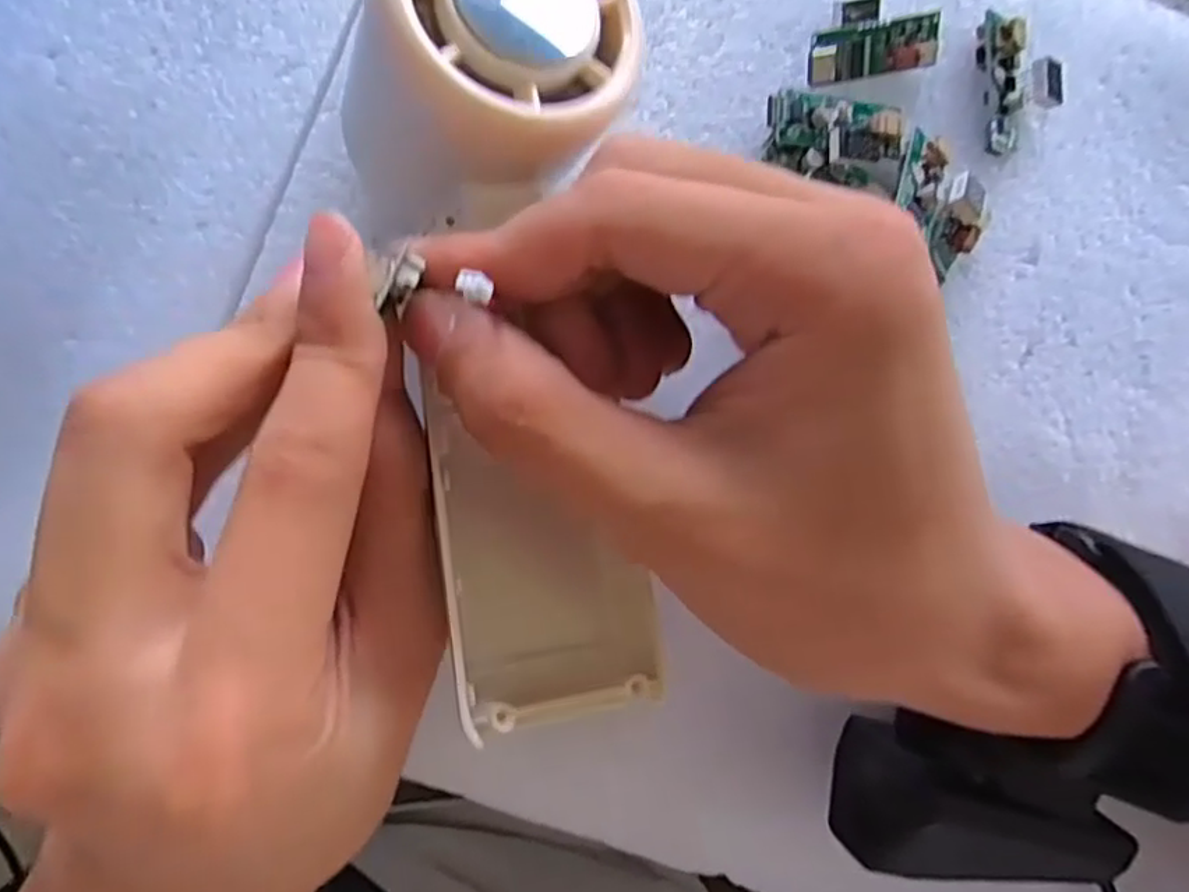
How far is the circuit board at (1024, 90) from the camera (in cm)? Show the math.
Opposite edges: (991, 9), (1008, 154)
Physical size ≈ 4.1 cm
Size in pixels = √((1008 − 991)² + (154 − 9)²) = 146 px
Focal length ≈ 820 px
Depth = focal length × physical size / size in pixels = 820 × 4.1 / 146 = 23.0 cm
